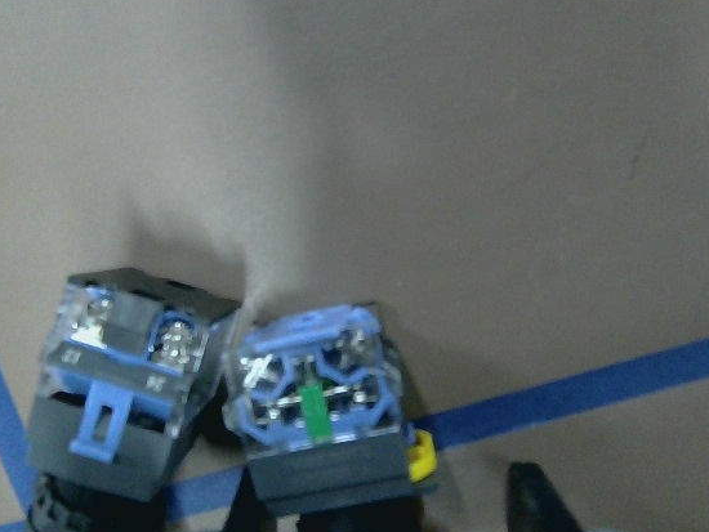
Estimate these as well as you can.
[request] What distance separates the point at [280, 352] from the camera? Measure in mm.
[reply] About 122 mm from the camera.
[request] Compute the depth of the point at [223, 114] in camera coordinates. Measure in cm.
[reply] Somewhere near 14.0 cm.
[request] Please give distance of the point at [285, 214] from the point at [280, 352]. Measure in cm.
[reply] 3.8 cm
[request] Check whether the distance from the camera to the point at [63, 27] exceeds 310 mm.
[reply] no
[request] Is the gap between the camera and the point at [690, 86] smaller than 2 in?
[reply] no
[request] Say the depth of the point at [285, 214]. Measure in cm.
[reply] Roughly 14.4 cm.
